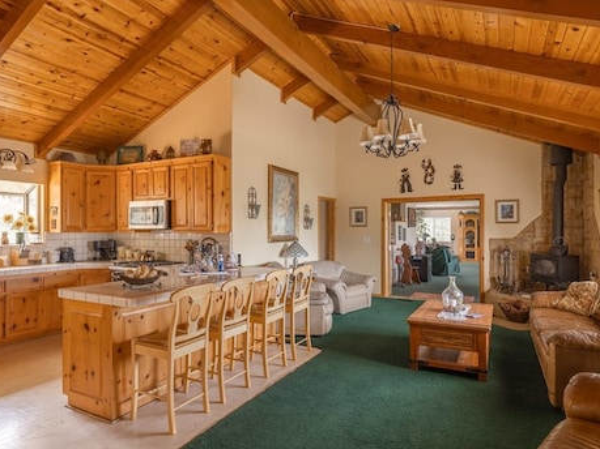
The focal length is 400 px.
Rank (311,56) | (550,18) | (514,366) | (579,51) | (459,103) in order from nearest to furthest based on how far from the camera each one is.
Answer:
(550,18)
(579,51)
(514,366)
(311,56)
(459,103)

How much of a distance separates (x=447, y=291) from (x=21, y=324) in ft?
16.9

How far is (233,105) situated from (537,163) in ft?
17.4

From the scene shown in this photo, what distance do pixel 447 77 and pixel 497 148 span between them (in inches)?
99.8

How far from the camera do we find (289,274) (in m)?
4.31

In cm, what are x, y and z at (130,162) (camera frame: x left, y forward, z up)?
(265, 617, 97)

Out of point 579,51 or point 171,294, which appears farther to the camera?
point 579,51

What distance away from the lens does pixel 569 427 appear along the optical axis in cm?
204

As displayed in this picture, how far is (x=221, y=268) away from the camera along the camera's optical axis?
462 centimetres

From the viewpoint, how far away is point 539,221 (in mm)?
6943

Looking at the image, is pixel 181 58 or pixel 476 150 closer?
pixel 181 58

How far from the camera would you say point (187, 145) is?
5.64m

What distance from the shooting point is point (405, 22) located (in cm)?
414

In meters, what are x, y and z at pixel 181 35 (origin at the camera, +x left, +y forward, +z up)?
(1.42, 4.73, 2.25)

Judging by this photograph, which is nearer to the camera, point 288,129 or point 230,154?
point 230,154

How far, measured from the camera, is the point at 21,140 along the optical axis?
552 centimetres

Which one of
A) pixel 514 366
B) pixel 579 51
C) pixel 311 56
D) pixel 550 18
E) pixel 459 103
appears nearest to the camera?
pixel 550 18

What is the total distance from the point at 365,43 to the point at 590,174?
4337 mm

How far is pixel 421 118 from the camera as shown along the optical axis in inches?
305

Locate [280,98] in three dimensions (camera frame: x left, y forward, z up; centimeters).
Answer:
(33, 670, 212)

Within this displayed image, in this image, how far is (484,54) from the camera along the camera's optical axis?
403 centimetres

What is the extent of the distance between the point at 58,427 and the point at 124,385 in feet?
1.65

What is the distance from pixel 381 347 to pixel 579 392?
8.84 feet
